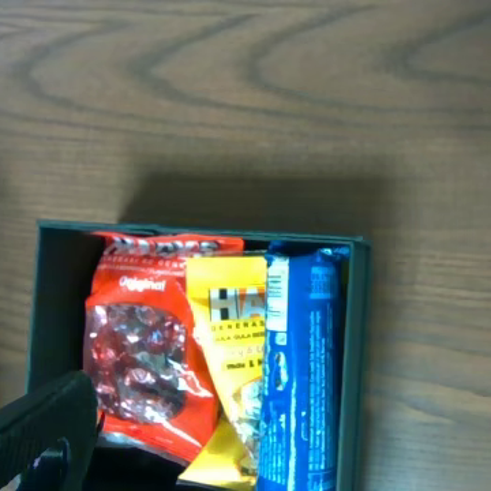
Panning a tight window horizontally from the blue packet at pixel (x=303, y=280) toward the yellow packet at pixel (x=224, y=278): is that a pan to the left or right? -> left
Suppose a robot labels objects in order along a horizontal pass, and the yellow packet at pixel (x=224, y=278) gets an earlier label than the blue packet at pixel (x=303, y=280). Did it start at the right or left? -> left
